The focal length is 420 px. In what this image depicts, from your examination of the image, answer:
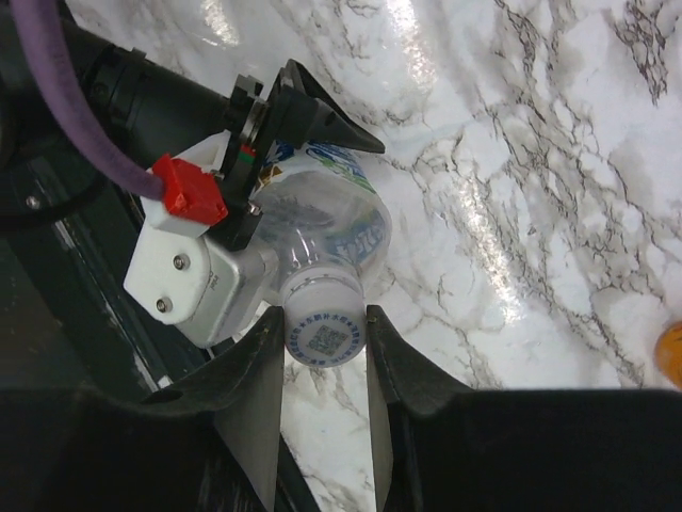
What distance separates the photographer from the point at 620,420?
1.28 inches

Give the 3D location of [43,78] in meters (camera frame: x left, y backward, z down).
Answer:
(0.059, -0.081, -0.035)

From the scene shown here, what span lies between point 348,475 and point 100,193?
35.5 cm

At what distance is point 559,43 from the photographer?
0.938 feet

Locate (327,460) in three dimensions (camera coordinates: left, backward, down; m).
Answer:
(0.016, -0.417, 0.202)

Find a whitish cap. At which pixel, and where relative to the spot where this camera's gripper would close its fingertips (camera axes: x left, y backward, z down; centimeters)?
[325, 325], offset (0.0, 0.9, 0.3)

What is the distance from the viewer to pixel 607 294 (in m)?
0.334

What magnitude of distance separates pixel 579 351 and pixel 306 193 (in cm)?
29.9

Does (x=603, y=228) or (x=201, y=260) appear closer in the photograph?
(x=201, y=260)

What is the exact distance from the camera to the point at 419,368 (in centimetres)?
8.7

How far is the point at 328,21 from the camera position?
0.300m

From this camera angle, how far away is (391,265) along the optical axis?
1.142 feet

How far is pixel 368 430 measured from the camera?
0.400m

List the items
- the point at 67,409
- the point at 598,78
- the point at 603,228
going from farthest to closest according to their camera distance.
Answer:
1. the point at 603,228
2. the point at 598,78
3. the point at 67,409

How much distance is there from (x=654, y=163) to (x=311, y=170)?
0.274 meters

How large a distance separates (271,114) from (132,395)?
36.8cm

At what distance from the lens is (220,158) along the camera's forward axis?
161 millimetres
